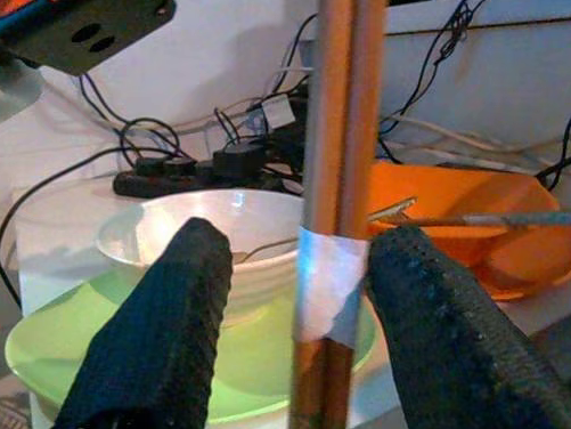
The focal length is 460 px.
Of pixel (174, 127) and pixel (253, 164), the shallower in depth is pixel (253, 164).
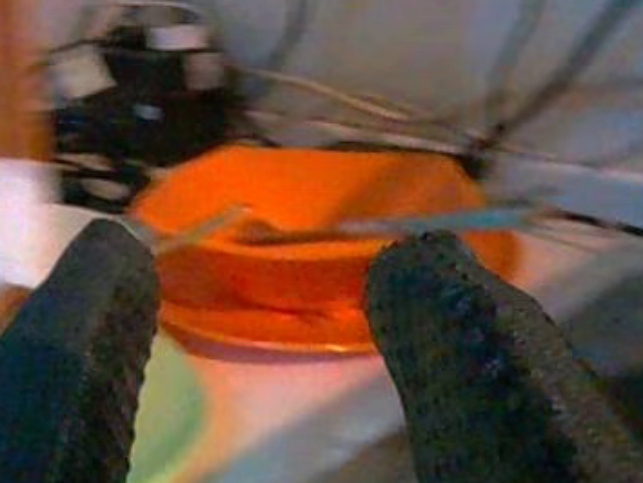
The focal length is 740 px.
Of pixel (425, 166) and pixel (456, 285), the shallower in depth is pixel (456, 285).
